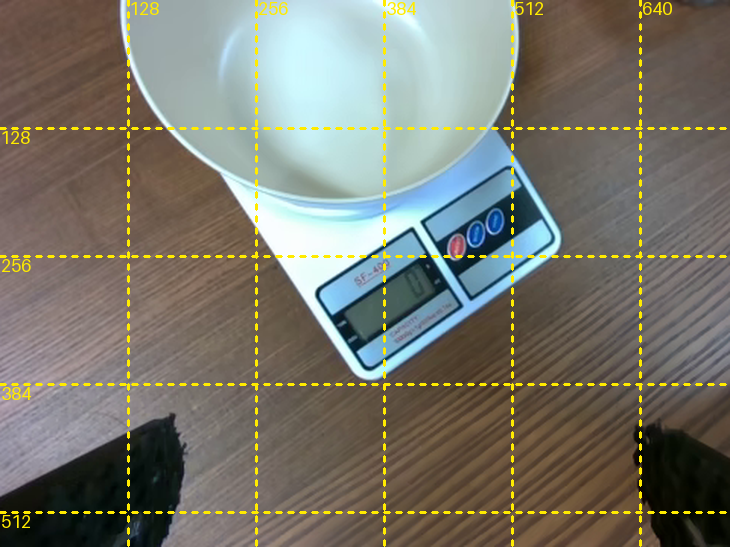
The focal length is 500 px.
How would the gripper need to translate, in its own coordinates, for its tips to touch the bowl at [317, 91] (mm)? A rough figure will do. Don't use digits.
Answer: Left by fifty-seven millimetres, up by forty-four millimetres and forward by two hundred fifteen millimetres.
